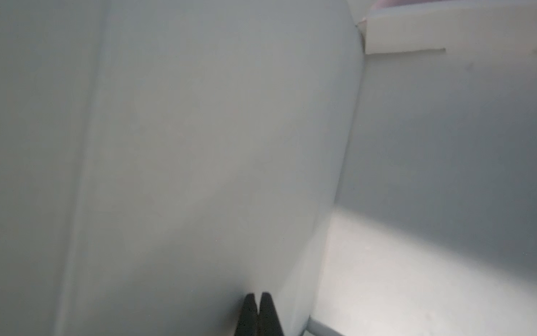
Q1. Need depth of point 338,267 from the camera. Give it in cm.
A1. 17.3 cm

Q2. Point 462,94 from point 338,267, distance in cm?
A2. 12.5 cm

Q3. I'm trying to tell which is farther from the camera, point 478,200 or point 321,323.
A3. Point 321,323

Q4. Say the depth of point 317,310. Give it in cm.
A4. 17.7 cm

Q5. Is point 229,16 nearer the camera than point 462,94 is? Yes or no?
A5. Yes

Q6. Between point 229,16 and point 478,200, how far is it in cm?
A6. 16.0 cm

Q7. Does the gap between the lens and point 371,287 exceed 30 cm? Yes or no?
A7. No

